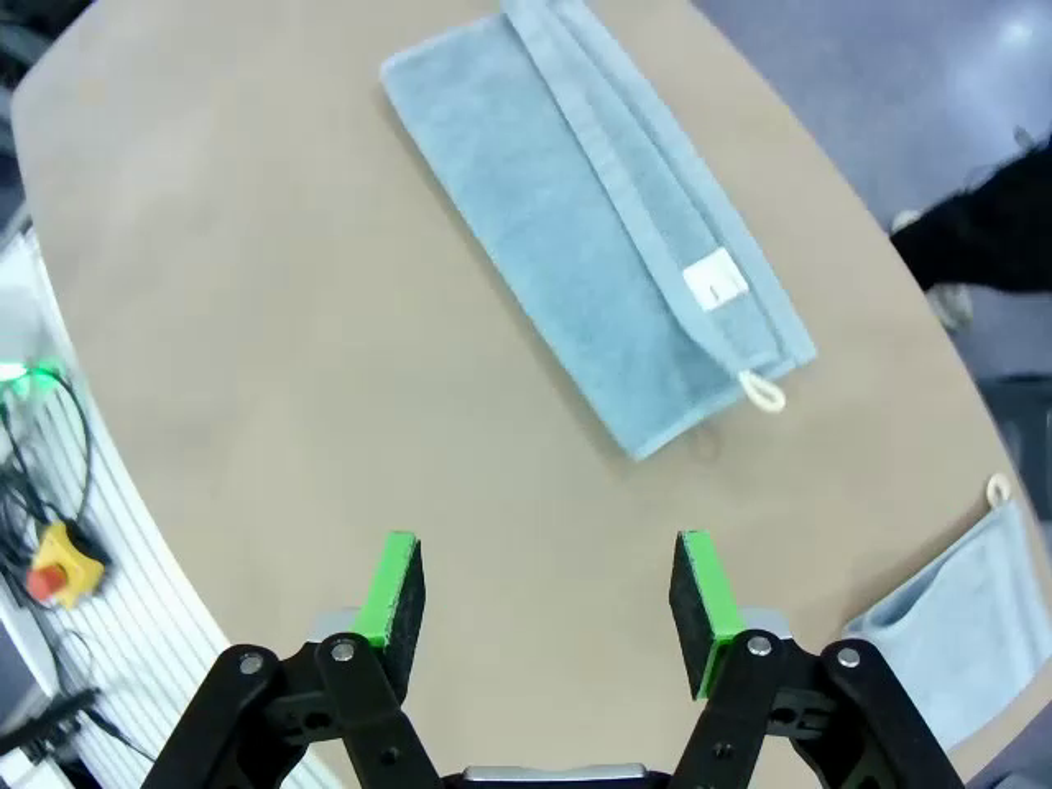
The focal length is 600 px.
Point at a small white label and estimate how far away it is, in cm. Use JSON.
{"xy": [714, 278], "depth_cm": 37.3}
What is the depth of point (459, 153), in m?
0.387
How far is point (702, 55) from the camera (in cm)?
38.7
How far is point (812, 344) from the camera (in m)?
0.379
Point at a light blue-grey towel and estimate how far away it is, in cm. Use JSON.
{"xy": [576, 176], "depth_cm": 38.7}
